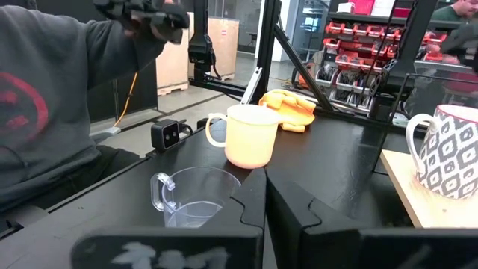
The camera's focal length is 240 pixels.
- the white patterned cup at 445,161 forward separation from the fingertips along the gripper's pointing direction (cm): 17.3
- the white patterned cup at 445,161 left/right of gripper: right
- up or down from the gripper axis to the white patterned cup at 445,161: down
